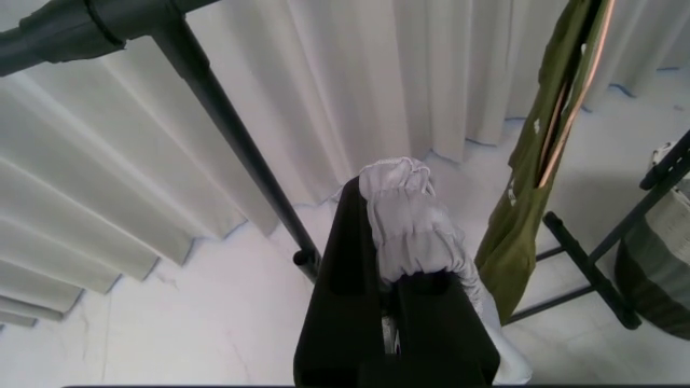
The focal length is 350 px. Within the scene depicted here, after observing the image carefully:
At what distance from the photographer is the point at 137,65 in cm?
80.4

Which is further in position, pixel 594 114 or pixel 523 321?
pixel 594 114

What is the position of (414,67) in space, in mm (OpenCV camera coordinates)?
(221, -393, 1056)

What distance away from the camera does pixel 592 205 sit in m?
1.201

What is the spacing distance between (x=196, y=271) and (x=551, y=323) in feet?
4.167

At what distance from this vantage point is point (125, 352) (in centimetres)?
127.6

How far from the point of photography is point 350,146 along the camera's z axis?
4.013ft

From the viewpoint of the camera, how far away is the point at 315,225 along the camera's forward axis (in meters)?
1.390

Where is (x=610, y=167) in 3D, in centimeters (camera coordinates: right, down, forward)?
(98.7, -10.6, 126.4)

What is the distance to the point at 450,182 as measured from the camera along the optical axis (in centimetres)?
136.3

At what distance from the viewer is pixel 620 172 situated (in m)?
1.247

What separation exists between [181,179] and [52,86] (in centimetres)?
42.8

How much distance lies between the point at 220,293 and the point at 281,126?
0.694 meters

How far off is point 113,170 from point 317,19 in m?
0.745

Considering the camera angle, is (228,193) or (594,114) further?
(594,114)

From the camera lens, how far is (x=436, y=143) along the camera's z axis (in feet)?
4.550

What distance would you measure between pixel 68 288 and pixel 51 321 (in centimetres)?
18.9

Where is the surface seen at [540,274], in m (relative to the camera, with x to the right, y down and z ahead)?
(0.636, 0.250, 1.108)

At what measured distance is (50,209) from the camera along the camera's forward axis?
1038mm

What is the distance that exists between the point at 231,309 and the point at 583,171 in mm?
1399
